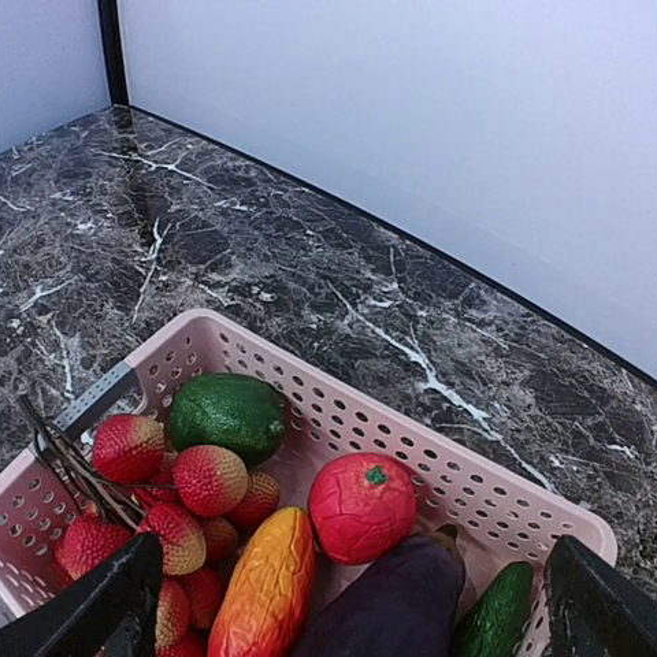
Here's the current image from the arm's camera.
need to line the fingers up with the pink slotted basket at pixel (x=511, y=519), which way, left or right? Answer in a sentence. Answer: Relative to the end effector, the pink slotted basket at pixel (x=511, y=519) falls on the right.
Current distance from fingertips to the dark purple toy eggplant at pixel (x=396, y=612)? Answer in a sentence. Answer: The distance separating the dark purple toy eggplant at pixel (x=396, y=612) from the fingertips is 5.2 inches.
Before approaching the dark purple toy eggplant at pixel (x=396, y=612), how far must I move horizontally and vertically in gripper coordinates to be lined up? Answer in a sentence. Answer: To center the dark purple toy eggplant at pixel (x=396, y=612) on the tool axis, the gripper moves 0.8 inches right and 4.7 inches down.
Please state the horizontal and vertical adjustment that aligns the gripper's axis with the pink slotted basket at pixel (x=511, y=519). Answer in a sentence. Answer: The in-plane displacement from the gripper axis to the pink slotted basket at pixel (x=511, y=519) amounts to 3.5 inches right and 4.6 inches down.
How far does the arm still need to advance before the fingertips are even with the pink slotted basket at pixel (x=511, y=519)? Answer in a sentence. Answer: Along where the gripper points, the separation between its tips and the pink slotted basket at pixel (x=511, y=519) is 4.5 inches.
